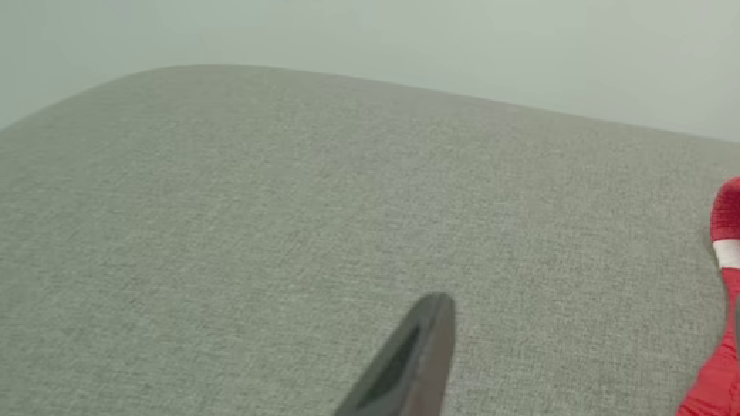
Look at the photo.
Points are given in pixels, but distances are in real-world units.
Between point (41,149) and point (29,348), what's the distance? Around 6.7 in, point to point.
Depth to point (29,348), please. It's 10.3 in away.
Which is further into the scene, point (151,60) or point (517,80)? Point (151,60) is farther.
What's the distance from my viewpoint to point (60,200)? 13.8 in from the camera.
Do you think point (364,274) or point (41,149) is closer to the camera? point (364,274)
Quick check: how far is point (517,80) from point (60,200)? About 15.4 in.
